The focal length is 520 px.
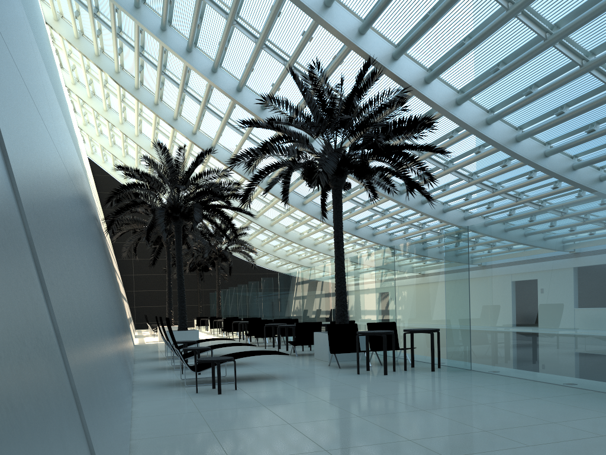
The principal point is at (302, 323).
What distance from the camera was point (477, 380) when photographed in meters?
8.23

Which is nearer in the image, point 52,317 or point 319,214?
point 52,317

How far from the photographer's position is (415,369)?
992 centimetres

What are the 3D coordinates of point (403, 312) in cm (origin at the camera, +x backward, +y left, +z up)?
(-1181, -231, 25)

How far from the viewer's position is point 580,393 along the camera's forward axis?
6806mm

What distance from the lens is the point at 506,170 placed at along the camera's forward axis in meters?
14.8

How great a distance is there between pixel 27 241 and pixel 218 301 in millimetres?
28073

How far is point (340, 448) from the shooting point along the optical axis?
452 cm

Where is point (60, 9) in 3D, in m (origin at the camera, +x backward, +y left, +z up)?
(-20.63, 9.71, 12.53)

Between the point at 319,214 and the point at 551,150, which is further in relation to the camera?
the point at 319,214

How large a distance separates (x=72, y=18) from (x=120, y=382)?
19.5 metres

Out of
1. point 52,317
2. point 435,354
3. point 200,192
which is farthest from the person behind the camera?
point 200,192

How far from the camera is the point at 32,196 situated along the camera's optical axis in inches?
114

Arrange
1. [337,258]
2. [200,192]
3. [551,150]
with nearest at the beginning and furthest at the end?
[337,258] → [551,150] → [200,192]

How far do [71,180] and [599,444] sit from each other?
7.36 metres

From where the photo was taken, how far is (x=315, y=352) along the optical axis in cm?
1256

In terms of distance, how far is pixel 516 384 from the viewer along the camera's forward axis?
776 cm

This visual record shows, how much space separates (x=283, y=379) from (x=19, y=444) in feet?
25.2

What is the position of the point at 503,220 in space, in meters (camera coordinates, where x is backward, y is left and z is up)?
(-8.52, -3.32, 1.70)

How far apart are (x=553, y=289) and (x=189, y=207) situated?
484 inches

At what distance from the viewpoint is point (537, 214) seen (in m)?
7.81

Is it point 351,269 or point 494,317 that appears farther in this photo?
point 351,269

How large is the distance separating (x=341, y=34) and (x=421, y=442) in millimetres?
10331
